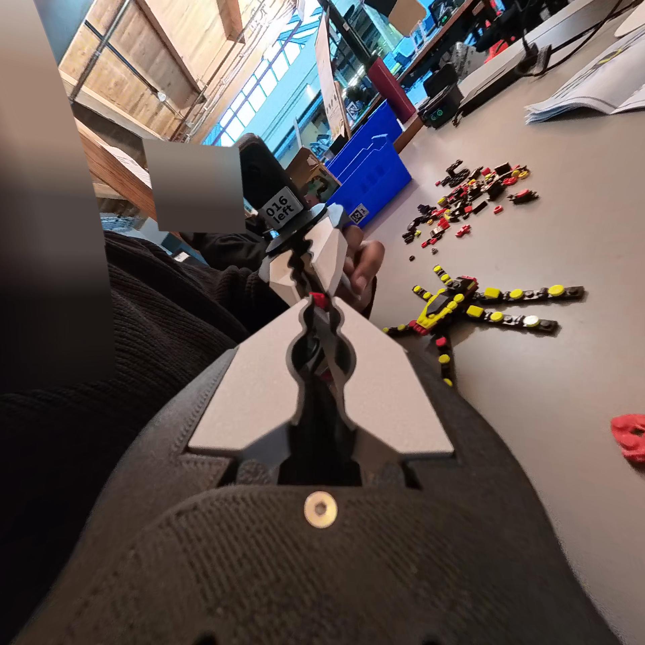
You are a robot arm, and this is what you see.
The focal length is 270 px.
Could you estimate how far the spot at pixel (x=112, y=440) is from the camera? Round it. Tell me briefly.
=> 0.2 metres or so.
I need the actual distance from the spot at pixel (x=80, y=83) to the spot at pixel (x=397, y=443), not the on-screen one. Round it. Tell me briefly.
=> Estimated: 4.3 metres.
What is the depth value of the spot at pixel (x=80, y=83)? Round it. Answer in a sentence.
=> The spot at pixel (x=80, y=83) sits about 2.7 metres away.
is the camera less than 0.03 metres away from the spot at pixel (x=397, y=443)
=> Nope.
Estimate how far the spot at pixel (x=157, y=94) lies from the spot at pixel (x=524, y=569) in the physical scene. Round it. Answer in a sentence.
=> That's roughly 5.9 metres.
